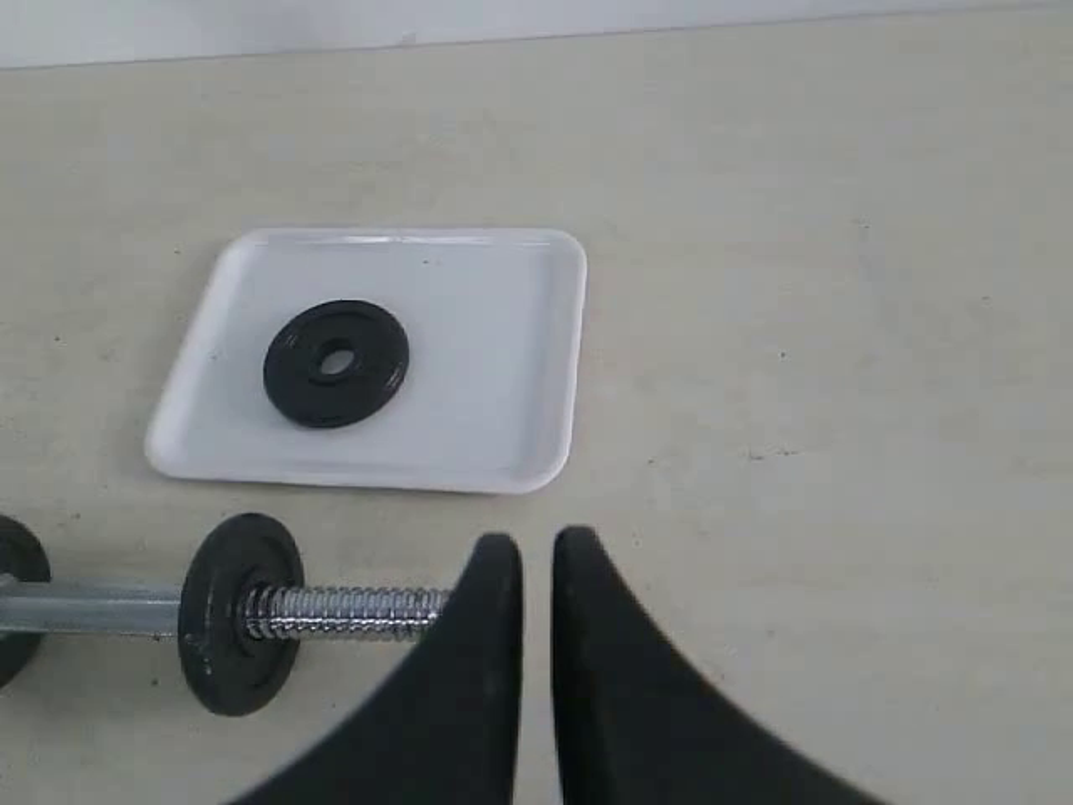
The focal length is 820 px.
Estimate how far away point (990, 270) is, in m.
0.50
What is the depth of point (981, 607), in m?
0.40
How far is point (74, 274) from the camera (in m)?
0.61
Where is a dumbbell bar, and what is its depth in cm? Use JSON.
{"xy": [240, 612], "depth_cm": 38.3}
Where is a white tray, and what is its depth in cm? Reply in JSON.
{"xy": [487, 301], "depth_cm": 54.0}
